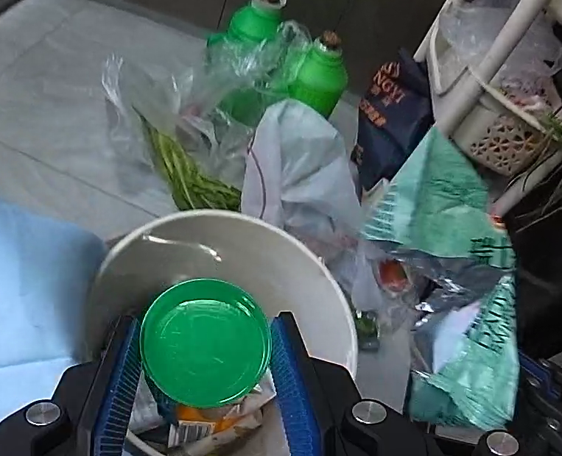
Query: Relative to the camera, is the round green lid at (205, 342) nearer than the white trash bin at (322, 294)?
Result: yep
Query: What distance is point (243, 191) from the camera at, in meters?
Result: 0.813 m
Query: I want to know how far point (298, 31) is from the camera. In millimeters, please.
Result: 756 mm
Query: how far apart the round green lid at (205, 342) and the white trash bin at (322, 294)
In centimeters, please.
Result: 23.8 cm
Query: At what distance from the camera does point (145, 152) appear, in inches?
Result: 35.3 in
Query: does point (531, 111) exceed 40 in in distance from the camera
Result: nope
